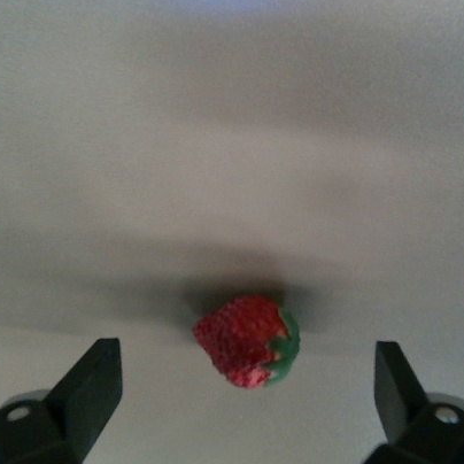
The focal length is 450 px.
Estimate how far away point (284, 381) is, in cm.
18.9
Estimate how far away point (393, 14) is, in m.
0.131
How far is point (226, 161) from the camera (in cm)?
14.8
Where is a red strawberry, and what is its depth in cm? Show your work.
Pixel: (249, 338)
Edge pixels: (227, 303), (278, 379)
Span in the image = √((278 − 227)² + (379 − 303)²) = 92 px
True span ≈ 3.2 cm
Distance = focal length × true span / span in the image = 450 × 3.2 / 92 = 15.7 cm
